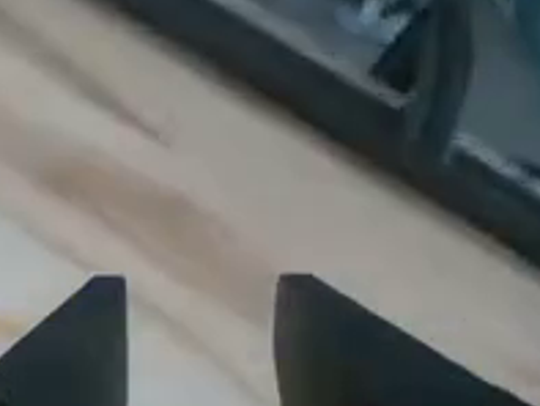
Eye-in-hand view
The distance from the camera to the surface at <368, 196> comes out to 39 cm.
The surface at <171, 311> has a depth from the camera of 32 cm.
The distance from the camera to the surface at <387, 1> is 169 cm.
